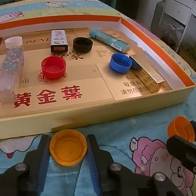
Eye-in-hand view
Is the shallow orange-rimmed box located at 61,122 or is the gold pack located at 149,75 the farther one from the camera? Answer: gold pack
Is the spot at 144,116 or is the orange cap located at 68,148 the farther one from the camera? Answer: spot at 144,116
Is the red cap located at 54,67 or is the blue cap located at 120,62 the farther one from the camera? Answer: blue cap
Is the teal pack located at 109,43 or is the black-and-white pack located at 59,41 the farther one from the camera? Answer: teal pack
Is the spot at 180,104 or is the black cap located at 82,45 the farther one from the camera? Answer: black cap located at 82,45
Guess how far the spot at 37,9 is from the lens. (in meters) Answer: 0.382
